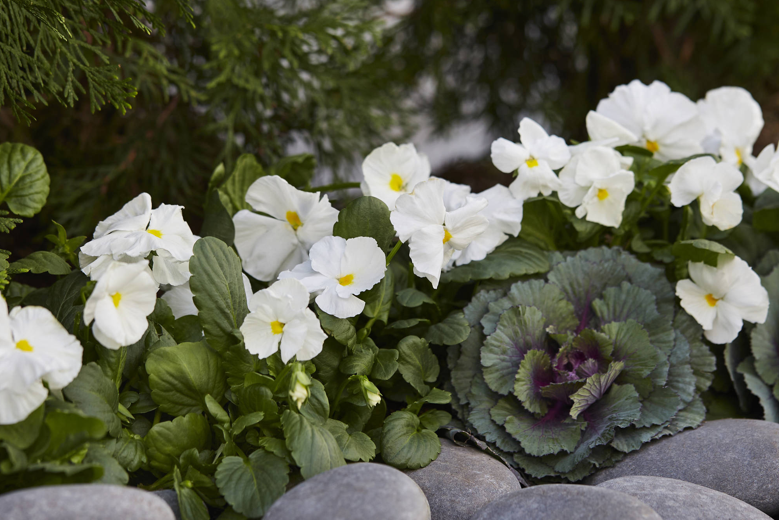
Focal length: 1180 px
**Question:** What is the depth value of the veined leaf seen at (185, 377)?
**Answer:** 0.754 metres

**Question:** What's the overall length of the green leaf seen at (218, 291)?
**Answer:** 0.073 metres

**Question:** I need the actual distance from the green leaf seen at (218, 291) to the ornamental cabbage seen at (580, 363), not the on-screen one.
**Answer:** 0.257 metres

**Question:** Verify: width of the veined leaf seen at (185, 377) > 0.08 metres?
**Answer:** no

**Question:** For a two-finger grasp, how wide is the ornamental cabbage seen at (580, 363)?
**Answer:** 0.176 metres

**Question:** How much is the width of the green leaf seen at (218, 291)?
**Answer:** 0.034 metres

